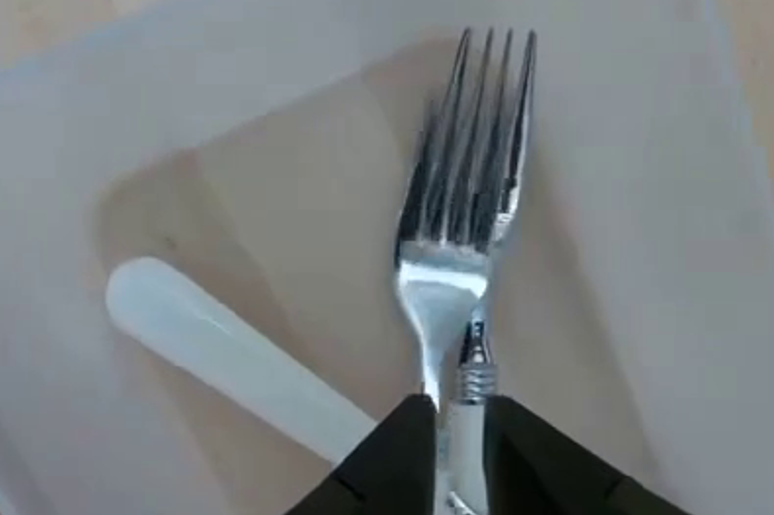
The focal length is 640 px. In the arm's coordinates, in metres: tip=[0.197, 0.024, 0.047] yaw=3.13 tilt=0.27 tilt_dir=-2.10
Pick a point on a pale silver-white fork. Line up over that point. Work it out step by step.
Pale silver-white fork: pixel (465, 104)
Where the gripper would land: (415, 366)
Offset right in the image ≈ 0.012 m
Offset up in the image ≈ 0.062 m
Image right, in the arm's axes = (cos(yaw), sin(yaw)) = (cos(3.13), sin(3.13)) = (-1.000, 0.012)
Image up, in the arm's axes = (-sin(yaw), cos(yaw)) = (-0.012, -1.000)
Move = offset right × image right + offset up × image up = 0.012 × (-1.000, 0.012) + 0.062 × (-0.012, -1.000) = (-0.013, -0.062) m
Goal = tip + move = (0.197, 0.024) + (-0.013, -0.062) = (0.184, -0.038) m
Length of the move = √((-0.013)² + (-0.062)²) = 0.063 m
Lined up to begin with (within 0.02 m)? 0.063 ≥ 0.02, so no
